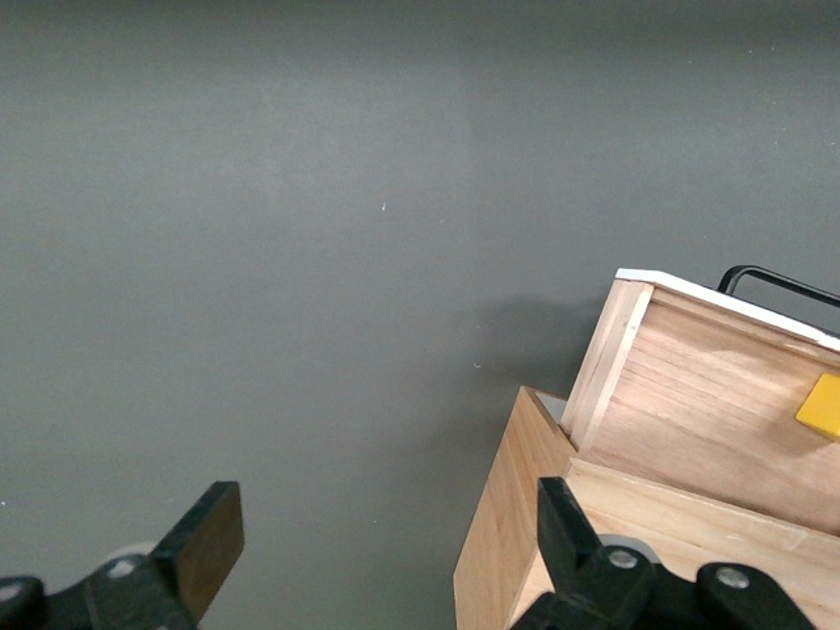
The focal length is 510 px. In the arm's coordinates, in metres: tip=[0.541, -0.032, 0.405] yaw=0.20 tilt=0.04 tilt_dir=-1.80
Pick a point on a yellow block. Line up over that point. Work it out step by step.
Yellow block: at (818, 414)
Spot straight below the gripper: (422, 328)
Error right in the image: about 0.341 m
Error up in the image: about -0.059 m
Image right, in the arm's axes = (cos(yaw), sin(yaw)) = (cos(0.20), sin(0.20)) = (0.980, 0.199)
Image up, in the arm's axes = (-sin(yaw), cos(yaw)) = (-0.199, 0.980)
Move = error right * image right + error up * image up = 0.341 * (0.980, 0.199) + (-0.059) * (-0.199, 0.980) = (0.346, 0.010) m
Goal = tip + move = (0.541, -0.032) + (0.346, 0.010) = (0.887, -0.022) m
Length of the move = sqrt(0.346^2 + 0.010^2) = 0.346 m
Lined up before moving (within 0.02 m)? 0.346 >= 0.02, so no
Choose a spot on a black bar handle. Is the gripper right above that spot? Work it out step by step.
Black bar handle: at (730, 278)
Spot straight below the gripper: (422, 328)
Error right in the image: about 0.256 m
Error up in the image: about 0.058 m
Image right, in the arm's axes = (cos(yaw), sin(yaw)) = (cos(0.20), sin(0.20)) = (0.980, 0.199)
Image up, in the arm's axes = (-sin(yaw), cos(yaw)) = (-0.199, 0.980)
Move = error right * image right + error up * image up = 0.256 * (0.980, 0.199) + 0.058 * (-0.199, 0.980) = (0.239, 0.108) m
Goal = tip + move = (0.541, -0.032) + (0.239, 0.108) = (0.780, 0.076) m
Length of the move = sqrt(0.239^2 + 0.108^2) = 0.262 m
Lined up (within 0.02 m)? 0.262 >= 0.02, so no
